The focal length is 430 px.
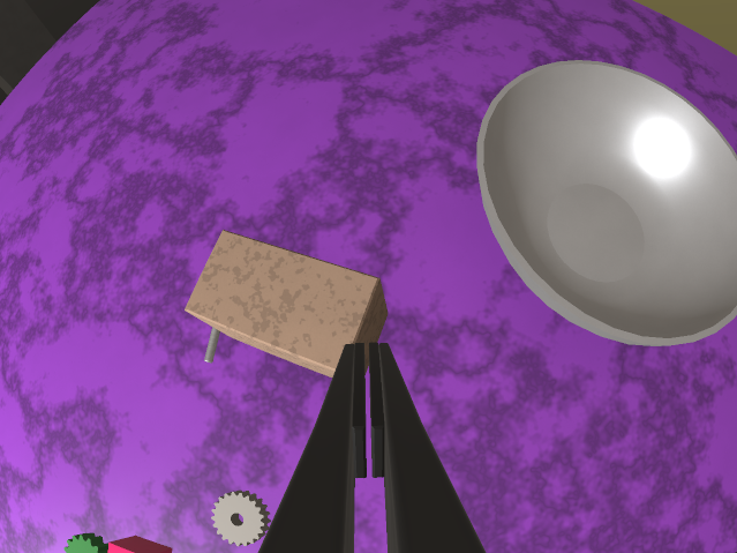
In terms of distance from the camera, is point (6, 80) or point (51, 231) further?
point (6, 80)

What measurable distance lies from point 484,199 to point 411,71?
0.16 metres

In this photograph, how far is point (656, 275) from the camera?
0.668ft

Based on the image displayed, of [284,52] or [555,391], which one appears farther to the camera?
[284,52]

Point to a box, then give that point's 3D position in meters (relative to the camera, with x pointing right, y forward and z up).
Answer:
[287, 303], at (-0.033, 0.171, -0.011)

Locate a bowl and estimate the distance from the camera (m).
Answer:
(618, 203), 0.224 m

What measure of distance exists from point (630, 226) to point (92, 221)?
359 millimetres

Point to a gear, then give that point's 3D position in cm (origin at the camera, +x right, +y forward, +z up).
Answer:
(233,522), at (-6.7, 18.2, -12.2)

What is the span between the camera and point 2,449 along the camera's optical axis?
0.696ft

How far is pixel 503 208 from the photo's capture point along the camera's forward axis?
21.0 centimetres

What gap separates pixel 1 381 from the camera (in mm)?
231

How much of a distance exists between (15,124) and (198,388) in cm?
39.3

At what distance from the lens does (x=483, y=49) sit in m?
0.28

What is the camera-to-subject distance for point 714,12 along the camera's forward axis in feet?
1.02

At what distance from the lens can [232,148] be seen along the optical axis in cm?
27.3

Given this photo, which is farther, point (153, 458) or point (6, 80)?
point (6, 80)

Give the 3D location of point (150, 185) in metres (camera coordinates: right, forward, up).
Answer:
(-0.154, 0.272, 0.065)

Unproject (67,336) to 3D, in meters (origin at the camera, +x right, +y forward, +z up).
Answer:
(-0.202, 0.237, -0.040)

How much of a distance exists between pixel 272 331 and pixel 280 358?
0.182 feet

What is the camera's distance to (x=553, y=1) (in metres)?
0.30
